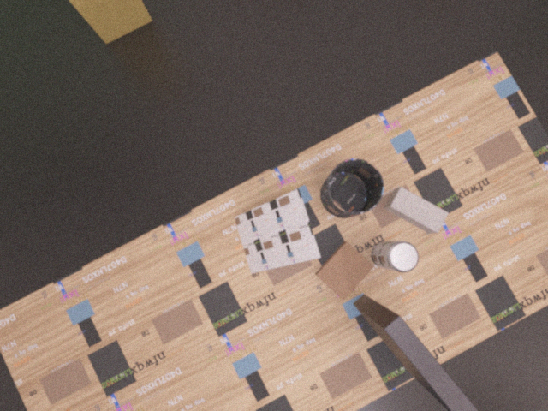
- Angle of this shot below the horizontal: 85°
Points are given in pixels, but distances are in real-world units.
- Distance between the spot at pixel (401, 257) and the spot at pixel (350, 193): 0.189 metres
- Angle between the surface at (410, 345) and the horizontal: 0°
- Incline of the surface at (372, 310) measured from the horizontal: 90°
